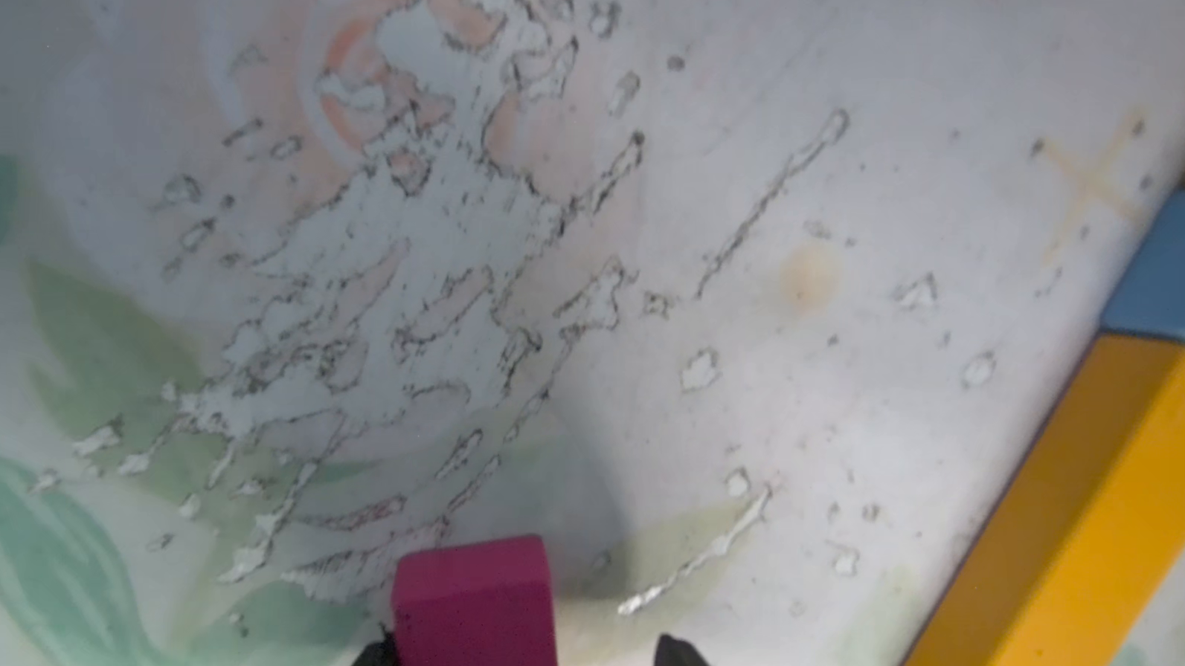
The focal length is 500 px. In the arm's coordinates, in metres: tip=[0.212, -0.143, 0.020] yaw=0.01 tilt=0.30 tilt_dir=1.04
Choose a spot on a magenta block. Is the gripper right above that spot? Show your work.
Magenta block: pixel (474, 632)
Where the gripper would land: (528, 644)
Offset right in the image: about -0.010 m
Offset up in the image: about 0.007 m
Image right, in the arm's axes = (cos(yaw), sin(yaw)) = (cos(0.01), sin(0.01)) = (1.000, 0.010)
Image up, in the arm's axes = (-sin(yaw), cos(yaw)) = (-0.010, 1.000)
Move = offset right * image right + offset up * image up = -0.010 * (1.000, 0.010) + 0.007 * (-0.010, 1.000) = (-0.010, 0.007) m
Goal = tip + move = (0.212, -0.143) + (-0.010, 0.007) = (0.202, -0.136) m
Distance to move = sqrt((-0.010)^2 + 0.007^2) = 0.012 m
Lined up (within 0.02 m)? 0.012 < 0.02, so yes
